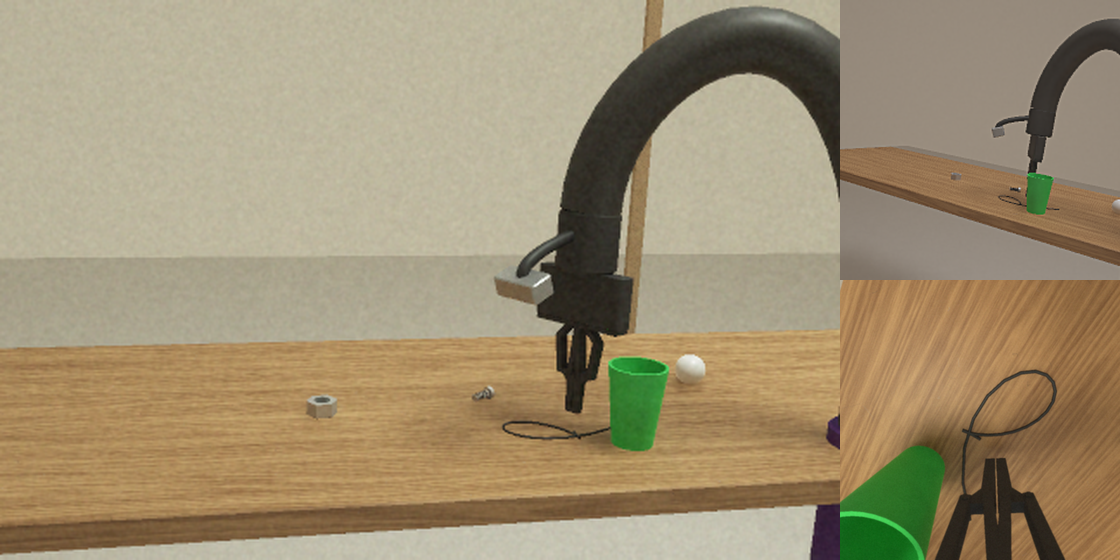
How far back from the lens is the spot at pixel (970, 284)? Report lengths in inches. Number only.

5.8

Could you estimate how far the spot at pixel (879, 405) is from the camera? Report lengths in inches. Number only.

7.3

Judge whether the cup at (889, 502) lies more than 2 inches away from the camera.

Yep.

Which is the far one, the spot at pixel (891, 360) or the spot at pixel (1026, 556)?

spot at pixel (1026, 556)

